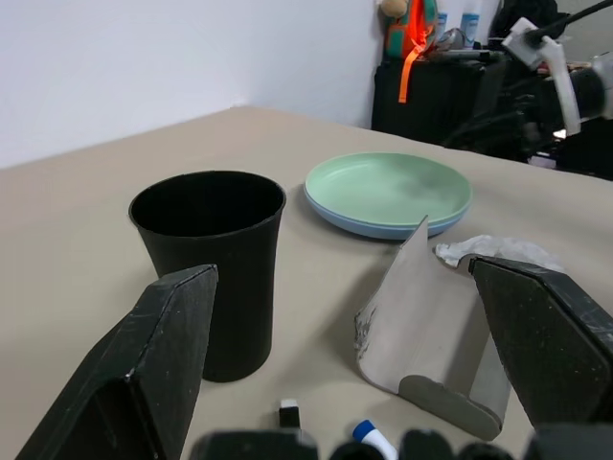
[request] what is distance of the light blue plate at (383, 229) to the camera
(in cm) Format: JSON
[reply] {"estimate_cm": 37.5}
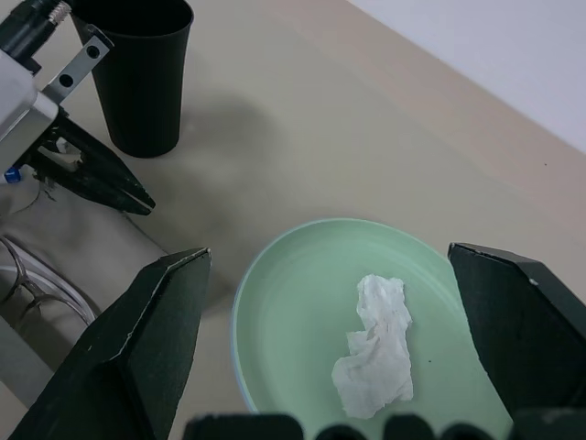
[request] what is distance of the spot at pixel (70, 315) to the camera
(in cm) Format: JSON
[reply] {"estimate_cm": 20.8}
